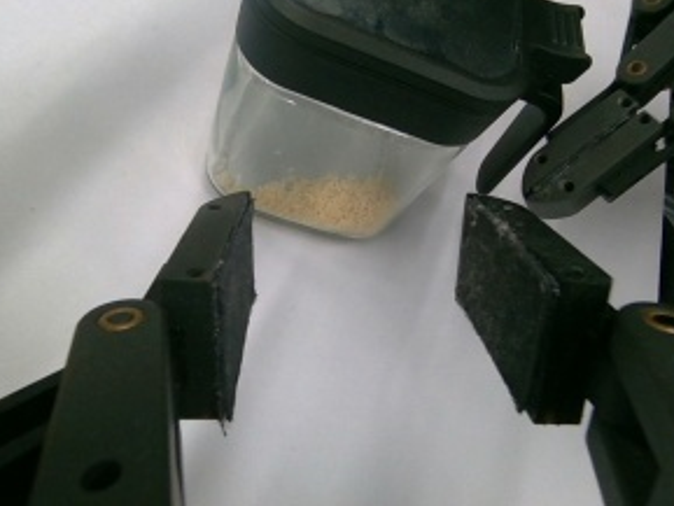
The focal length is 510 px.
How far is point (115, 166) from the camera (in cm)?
17.8
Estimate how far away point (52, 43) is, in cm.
19.3
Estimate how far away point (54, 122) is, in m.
0.178
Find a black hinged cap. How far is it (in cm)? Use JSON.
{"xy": [409, 33], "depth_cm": 12.2}
